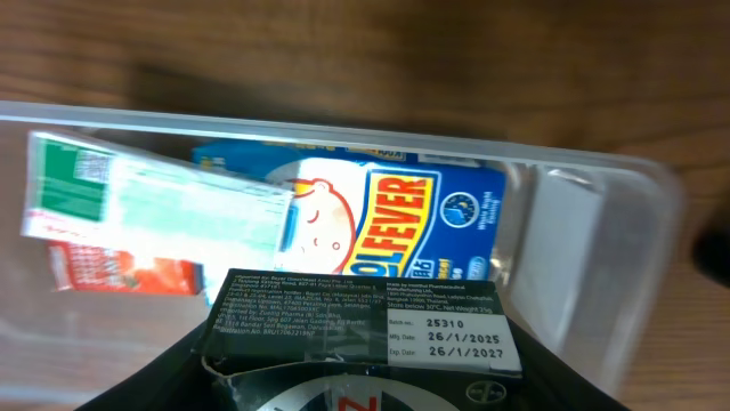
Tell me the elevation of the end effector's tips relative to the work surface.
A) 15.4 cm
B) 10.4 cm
A
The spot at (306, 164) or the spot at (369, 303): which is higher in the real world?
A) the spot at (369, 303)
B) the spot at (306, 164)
A
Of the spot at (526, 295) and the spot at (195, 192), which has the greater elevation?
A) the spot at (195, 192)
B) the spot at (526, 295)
A
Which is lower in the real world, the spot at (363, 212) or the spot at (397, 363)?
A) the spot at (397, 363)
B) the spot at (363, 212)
B
